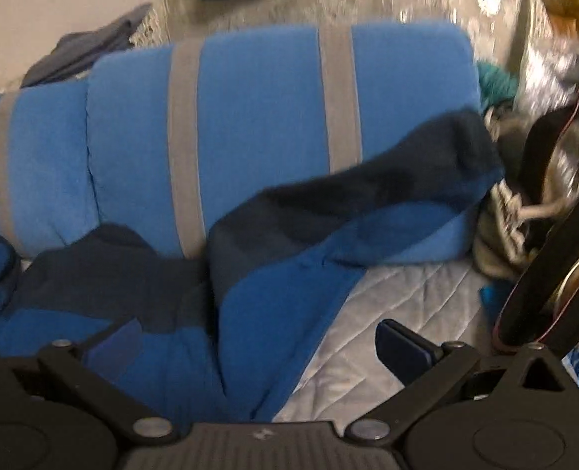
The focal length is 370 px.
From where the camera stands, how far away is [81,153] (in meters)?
0.55

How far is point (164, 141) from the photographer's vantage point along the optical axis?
0.50 meters

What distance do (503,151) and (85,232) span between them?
0.66 metres

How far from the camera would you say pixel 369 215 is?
0.47 metres

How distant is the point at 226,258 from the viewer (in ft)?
1.41

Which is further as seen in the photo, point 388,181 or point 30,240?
point 30,240

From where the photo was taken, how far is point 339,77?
444 mm

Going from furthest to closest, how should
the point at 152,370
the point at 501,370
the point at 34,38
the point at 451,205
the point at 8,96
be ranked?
the point at 34,38 → the point at 8,96 → the point at 451,205 → the point at 152,370 → the point at 501,370

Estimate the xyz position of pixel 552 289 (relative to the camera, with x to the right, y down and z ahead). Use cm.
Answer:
(30.2, 6.1, 34.9)

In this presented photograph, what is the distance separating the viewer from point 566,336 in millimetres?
303

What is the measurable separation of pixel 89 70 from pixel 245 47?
344 millimetres

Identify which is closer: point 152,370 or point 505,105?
point 152,370

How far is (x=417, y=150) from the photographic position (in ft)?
1.32

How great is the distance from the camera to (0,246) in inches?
19.88

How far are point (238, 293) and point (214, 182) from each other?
17.6 centimetres

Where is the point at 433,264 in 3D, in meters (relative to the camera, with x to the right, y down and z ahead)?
(0.209, 0.042, 0.514)

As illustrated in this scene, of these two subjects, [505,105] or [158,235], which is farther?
[158,235]

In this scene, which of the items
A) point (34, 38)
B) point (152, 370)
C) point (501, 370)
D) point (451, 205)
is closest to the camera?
point (501, 370)

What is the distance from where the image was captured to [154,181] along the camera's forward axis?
1.694ft

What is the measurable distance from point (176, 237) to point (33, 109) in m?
0.36

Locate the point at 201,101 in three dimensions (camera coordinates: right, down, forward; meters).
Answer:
(-0.118, -0.181, 0.476)

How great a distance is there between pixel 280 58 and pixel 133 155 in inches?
9.95

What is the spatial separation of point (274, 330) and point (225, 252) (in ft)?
0.36
